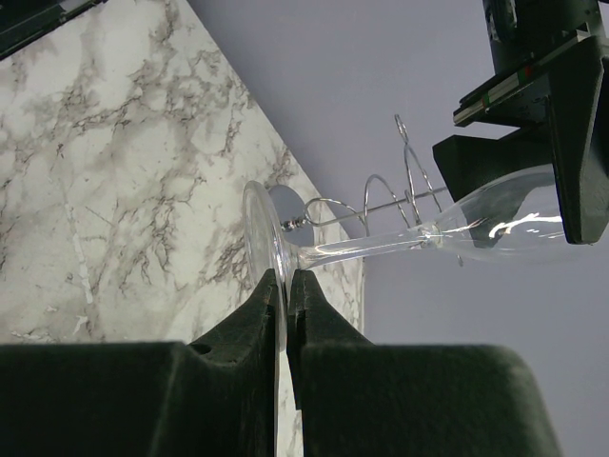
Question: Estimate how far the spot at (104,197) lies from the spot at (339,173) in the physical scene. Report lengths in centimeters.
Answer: 54.2 cm

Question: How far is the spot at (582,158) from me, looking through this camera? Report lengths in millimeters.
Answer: 159 mm

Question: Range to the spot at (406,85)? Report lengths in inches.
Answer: 25.9 in

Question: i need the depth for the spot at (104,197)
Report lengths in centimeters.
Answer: 35.9 cm

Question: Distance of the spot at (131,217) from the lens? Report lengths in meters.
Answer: 0.381 m

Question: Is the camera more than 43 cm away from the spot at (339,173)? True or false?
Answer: True

